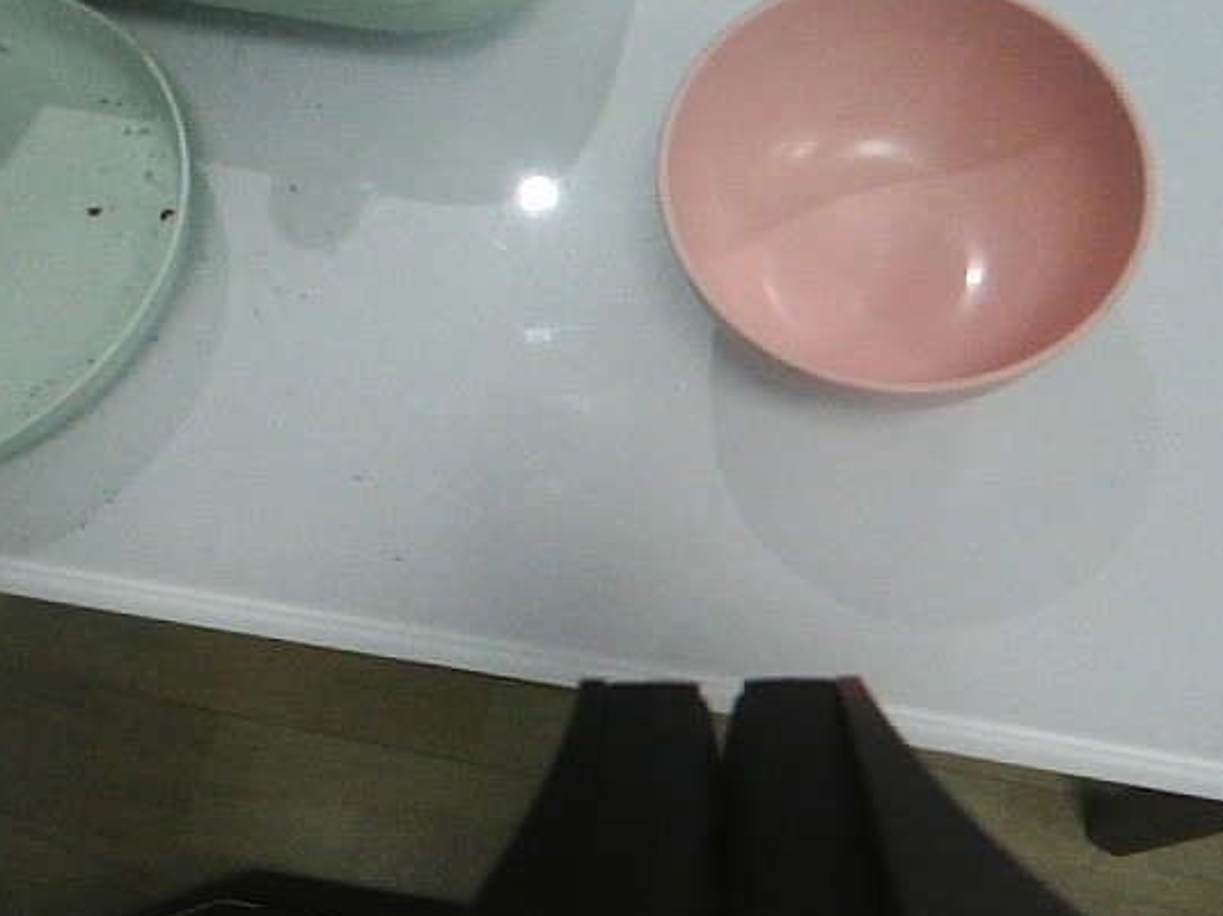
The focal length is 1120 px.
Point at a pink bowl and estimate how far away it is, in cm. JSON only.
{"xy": [903, 177], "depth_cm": 36.7}
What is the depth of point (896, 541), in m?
0.34
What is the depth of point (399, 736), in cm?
108.5
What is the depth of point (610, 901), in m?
0.08
